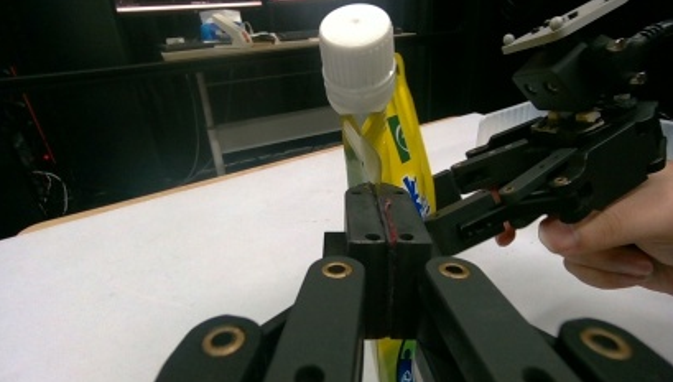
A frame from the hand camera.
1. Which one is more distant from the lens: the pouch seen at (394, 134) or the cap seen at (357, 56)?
pouch
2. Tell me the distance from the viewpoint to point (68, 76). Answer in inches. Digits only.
36.2
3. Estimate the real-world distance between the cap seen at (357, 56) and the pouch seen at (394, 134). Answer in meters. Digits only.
0.044
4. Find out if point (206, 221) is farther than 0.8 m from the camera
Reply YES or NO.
NO
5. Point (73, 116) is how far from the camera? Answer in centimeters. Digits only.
155.4
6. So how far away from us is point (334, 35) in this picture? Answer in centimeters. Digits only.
9.0
